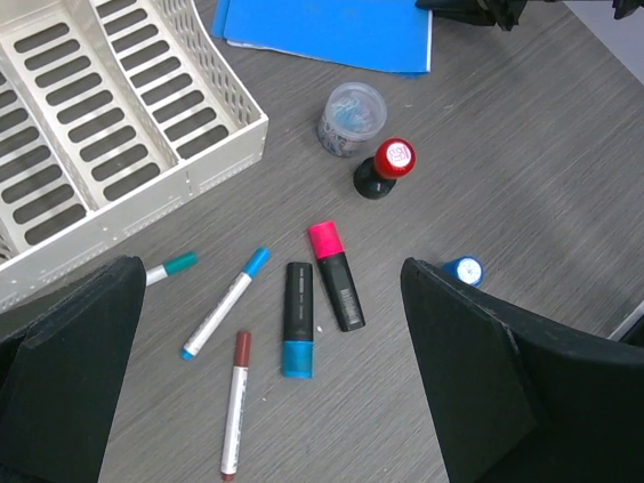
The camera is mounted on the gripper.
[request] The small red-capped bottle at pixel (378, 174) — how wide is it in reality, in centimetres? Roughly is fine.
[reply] 3 cm
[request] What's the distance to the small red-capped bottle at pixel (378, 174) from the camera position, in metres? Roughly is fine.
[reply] 0.42 m
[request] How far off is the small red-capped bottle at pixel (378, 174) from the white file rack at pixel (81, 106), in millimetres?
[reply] 304 mm
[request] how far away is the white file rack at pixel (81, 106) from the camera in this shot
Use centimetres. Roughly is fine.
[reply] 45 cm
